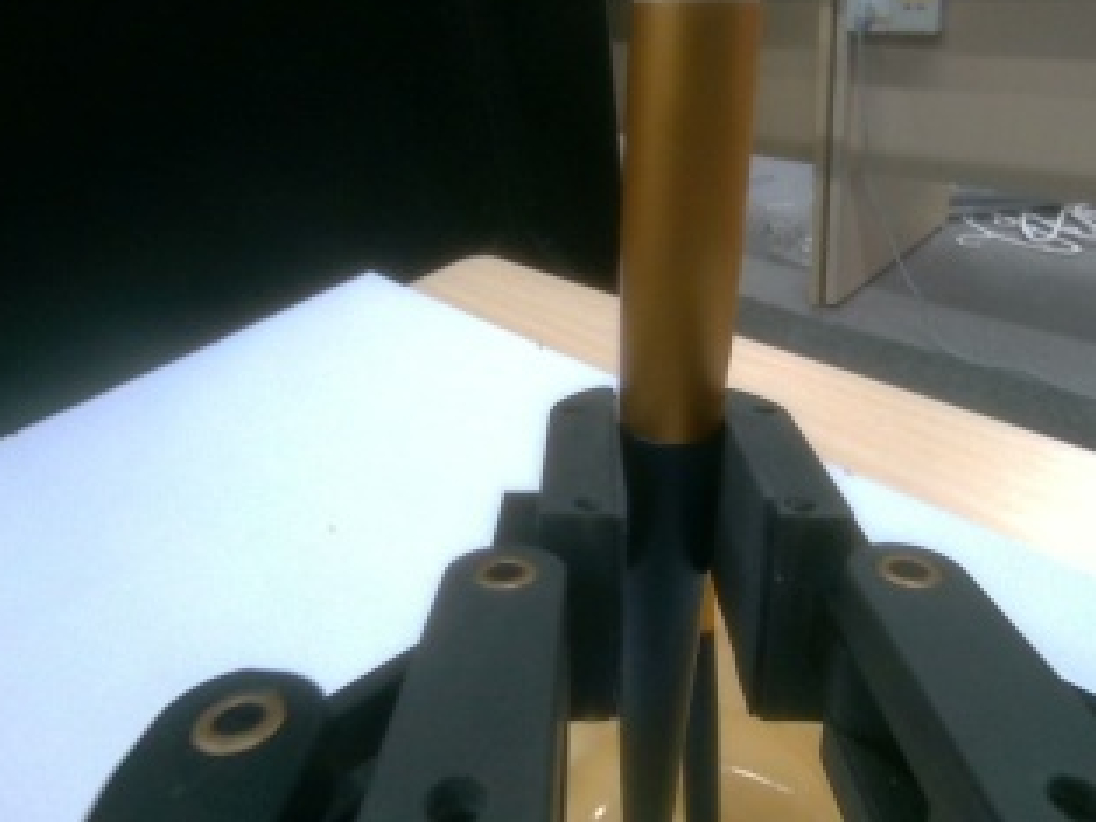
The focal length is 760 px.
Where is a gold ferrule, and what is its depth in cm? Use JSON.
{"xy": [698, 36], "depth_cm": 7.5}
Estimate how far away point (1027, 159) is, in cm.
129.5
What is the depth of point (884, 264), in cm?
178.6
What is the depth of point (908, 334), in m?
1.60
